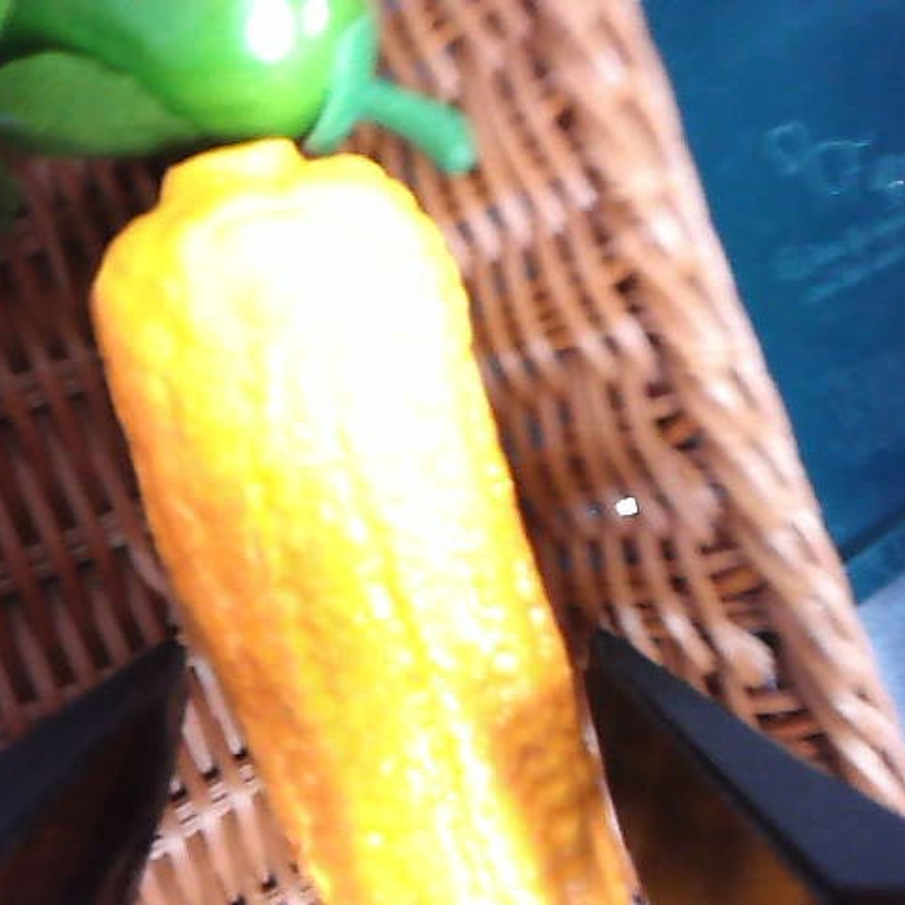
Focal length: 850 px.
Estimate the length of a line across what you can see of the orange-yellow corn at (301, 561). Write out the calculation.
Real size ≈ 4.5 cm
Opposite edges: (172, 599), (516, 500)
Apparent size = √((516 - 172)² + (599 - 500)²) = 358 px
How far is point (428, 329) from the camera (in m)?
0.099
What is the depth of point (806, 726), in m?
0.118
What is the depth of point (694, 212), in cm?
11.4
